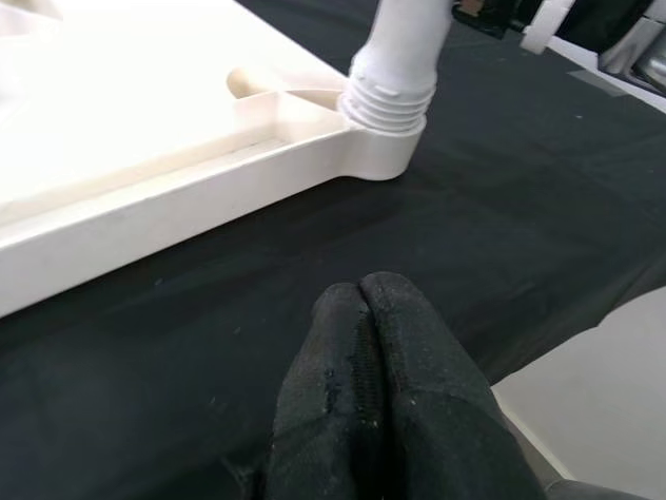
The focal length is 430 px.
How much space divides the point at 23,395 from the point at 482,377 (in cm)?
17.8

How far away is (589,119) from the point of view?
425mm

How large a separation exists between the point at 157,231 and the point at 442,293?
6.01 inches

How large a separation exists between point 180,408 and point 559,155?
0.35 meters

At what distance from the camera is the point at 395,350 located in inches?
2.69

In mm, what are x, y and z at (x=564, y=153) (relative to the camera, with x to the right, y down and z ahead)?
(200, -83, 366)

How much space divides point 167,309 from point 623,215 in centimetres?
32.5

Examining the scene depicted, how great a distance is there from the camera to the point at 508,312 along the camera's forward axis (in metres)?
0.24

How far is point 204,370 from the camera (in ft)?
0.61

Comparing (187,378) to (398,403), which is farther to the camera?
(187,378)

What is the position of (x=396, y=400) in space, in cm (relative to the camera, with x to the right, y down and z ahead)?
(0.9, 2.2, 6.2)

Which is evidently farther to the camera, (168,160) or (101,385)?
(168,160)

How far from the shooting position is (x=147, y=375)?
18.0cm

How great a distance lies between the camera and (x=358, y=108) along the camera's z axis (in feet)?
0.82

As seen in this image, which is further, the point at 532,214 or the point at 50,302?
the point at 532,214

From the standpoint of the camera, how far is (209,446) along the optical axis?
0.17 metres

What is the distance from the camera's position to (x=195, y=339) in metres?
0.20

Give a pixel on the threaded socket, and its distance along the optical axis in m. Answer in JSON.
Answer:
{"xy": [391, 103], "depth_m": 0.241}
